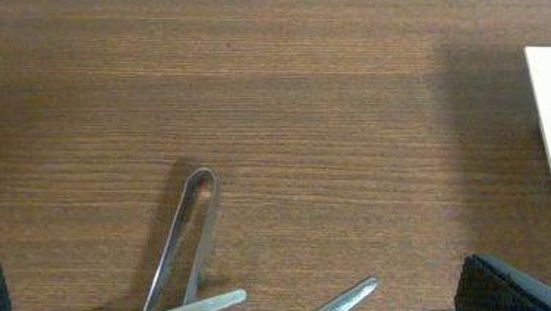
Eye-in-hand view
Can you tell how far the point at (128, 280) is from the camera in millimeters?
About 310 millimeters
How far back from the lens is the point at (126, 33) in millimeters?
About 387 millimeters
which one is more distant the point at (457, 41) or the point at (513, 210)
The point at (457, 41)
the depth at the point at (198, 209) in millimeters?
About 330 millimeters
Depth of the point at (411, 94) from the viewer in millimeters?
About 368 millimeters
